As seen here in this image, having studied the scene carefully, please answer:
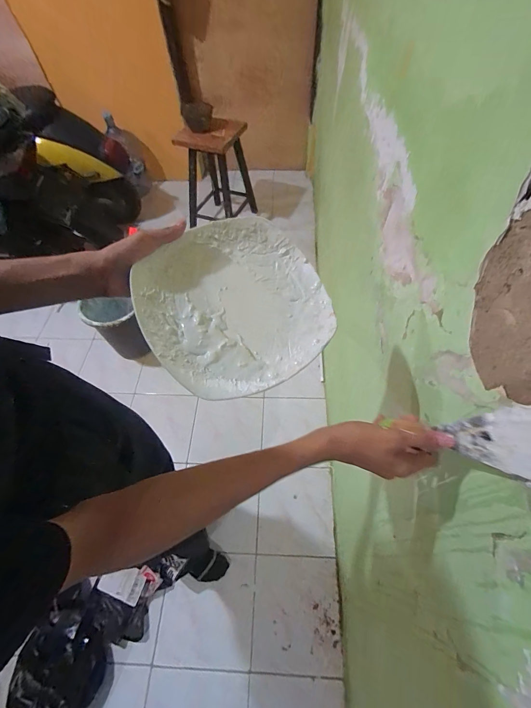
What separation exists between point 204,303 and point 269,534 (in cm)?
102.9

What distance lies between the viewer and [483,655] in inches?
12.87

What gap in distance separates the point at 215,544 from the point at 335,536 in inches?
16.77

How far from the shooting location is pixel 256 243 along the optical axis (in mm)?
444

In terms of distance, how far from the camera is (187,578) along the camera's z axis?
41.91 inches

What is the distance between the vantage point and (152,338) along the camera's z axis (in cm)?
37.0

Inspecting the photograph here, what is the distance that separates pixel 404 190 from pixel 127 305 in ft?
4.200

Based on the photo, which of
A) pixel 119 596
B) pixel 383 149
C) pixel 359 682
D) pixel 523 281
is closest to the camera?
pixel 523 281

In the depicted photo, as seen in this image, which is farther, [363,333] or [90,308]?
[363,333]

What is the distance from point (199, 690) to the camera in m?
0.942

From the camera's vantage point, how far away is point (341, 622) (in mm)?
984

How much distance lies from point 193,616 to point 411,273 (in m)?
1.192

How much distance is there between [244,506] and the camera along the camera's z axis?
1.188 meters

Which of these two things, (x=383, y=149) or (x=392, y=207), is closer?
(x=392, y=207)

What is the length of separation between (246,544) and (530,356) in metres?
1.124

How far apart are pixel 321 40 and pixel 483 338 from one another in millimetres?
2315

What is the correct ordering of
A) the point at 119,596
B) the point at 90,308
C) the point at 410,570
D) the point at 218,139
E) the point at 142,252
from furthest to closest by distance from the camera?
the point at 218,139 → the point at 90,308 → the point at 119,596 → the point at 410,570 → the point at 142,252

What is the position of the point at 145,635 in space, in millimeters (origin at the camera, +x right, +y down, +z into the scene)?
(-373, 878, 982)

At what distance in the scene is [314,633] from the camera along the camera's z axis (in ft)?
3.224

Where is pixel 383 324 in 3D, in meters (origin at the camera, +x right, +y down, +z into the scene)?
(0.244, -0.061, 0.650)

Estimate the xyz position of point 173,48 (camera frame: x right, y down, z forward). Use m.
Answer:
(-0.542, -1.795, 1.849)

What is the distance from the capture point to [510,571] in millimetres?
292

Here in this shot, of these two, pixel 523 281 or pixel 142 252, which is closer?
pixel 523 281
